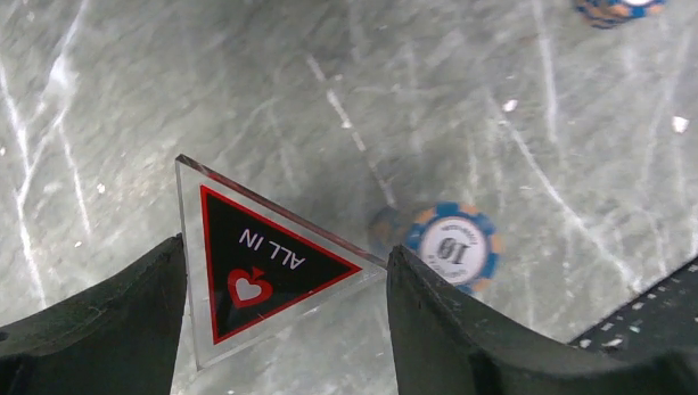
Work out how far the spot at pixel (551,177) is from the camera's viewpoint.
11.2 inches

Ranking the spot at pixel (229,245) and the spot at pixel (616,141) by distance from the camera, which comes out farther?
the spot at pixel (616,141)

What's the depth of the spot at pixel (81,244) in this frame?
9.2 inches

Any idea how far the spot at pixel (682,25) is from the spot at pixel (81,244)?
14.0 inches

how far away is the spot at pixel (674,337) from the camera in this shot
11.8 inches

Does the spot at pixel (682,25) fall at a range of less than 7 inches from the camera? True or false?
false

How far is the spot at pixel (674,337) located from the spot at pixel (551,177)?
4.8 inches

